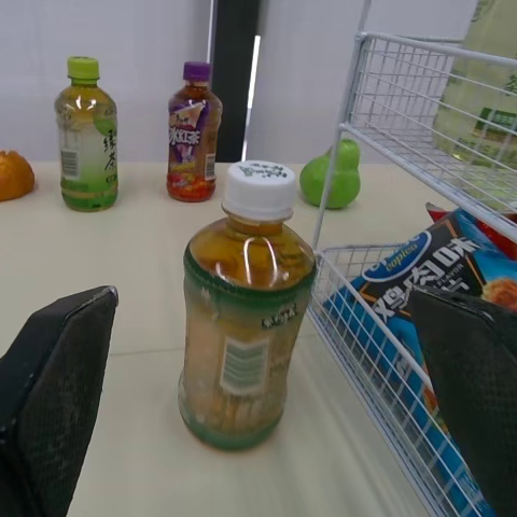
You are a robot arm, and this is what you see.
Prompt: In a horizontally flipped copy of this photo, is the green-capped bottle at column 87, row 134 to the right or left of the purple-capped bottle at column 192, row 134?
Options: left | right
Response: right

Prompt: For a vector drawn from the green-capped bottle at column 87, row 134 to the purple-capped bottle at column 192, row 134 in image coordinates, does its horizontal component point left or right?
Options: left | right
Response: right

